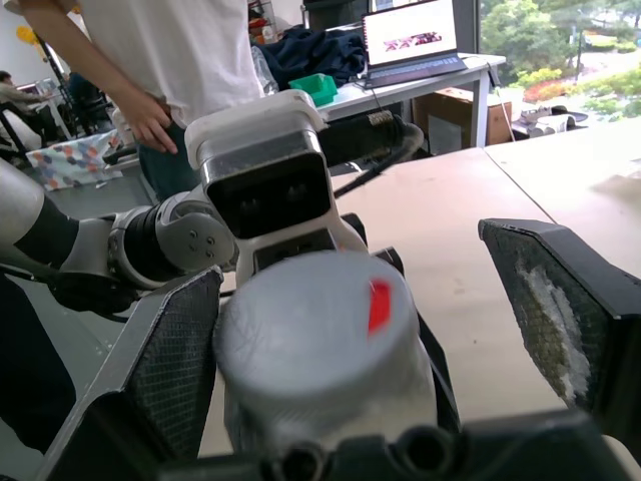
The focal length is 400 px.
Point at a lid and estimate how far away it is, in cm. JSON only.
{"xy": [315, 331], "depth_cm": 8.5}
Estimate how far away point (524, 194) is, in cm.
50.2
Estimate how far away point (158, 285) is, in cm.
30.0
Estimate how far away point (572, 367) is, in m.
0.067
